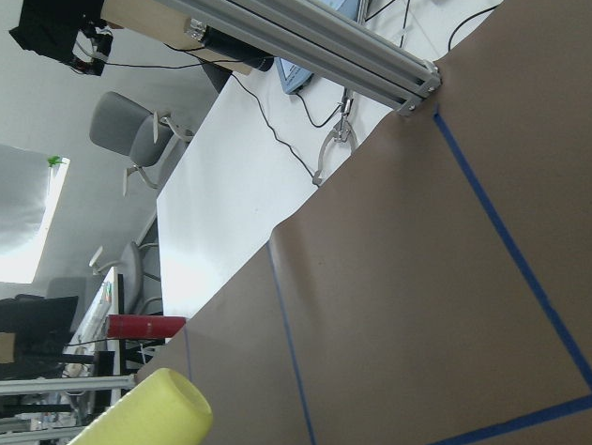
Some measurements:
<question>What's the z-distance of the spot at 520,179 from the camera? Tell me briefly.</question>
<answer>Estimated at 44.4 cm.</answer>
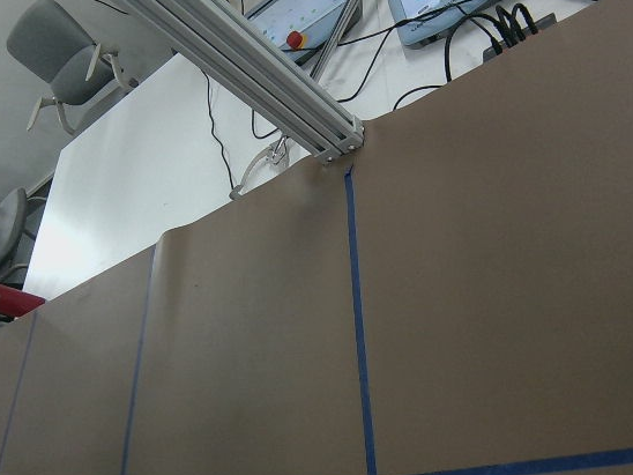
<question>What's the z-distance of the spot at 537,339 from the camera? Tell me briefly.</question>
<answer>Estimated at 42.4 cm.</answer>
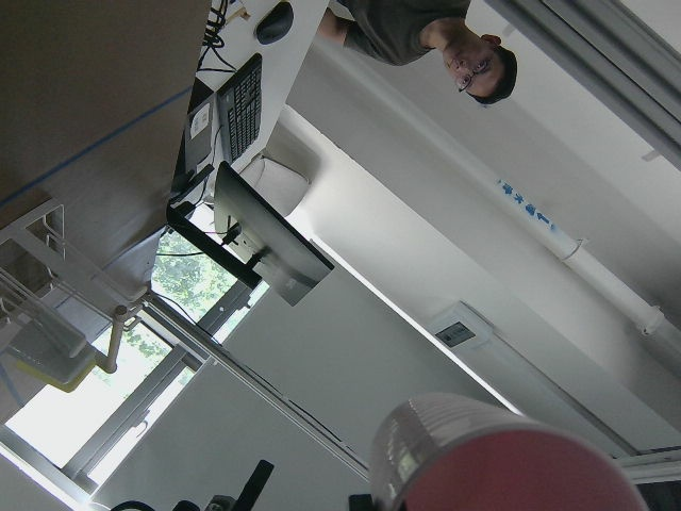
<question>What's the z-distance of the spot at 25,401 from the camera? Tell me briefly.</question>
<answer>Estimated at 112.3 cm.</answer>
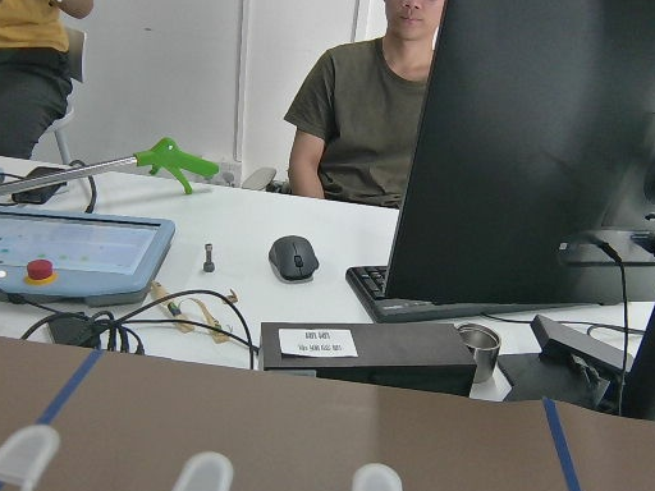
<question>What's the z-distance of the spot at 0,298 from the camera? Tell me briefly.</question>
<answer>Estimated at 75.1 cm.</answer>
